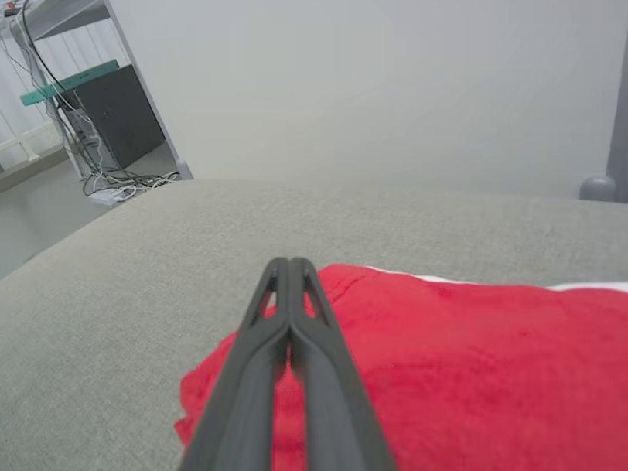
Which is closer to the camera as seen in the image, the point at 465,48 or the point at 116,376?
the point at 116,376

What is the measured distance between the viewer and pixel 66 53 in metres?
2.432

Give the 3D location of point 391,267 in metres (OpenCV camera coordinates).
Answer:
(0.054, 0.022, 0.266)

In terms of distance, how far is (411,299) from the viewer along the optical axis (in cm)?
17.4

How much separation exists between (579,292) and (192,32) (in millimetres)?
851

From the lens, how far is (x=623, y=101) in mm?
463

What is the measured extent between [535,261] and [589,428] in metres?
0.152

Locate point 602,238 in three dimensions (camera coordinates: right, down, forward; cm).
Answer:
(18.8, 0.2, 25.2)

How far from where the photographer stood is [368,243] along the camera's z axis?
30.2 centimetres

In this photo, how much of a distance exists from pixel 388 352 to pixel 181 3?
0.853 metres

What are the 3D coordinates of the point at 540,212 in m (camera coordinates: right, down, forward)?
(0.172, -0.018, 0.296)

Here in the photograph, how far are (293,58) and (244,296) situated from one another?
0.545 metres

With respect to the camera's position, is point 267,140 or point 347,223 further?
point 267,140

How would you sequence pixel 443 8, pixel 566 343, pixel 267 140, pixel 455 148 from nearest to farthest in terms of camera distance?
pixel 566 343, pixel 443 8, pixel 455 148, pixel 267 140

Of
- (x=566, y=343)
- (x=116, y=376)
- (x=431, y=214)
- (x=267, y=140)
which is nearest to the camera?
(x=566, y=343)

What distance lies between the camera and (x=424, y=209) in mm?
333

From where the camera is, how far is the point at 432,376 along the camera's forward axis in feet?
0.429

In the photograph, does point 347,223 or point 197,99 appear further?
point 197,99

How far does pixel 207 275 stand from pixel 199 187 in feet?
0.842

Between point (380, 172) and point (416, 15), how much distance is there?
26.2 centimetres

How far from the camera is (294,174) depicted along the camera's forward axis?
0.854 m

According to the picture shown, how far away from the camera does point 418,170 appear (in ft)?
2.195

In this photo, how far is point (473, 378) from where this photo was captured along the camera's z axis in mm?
128
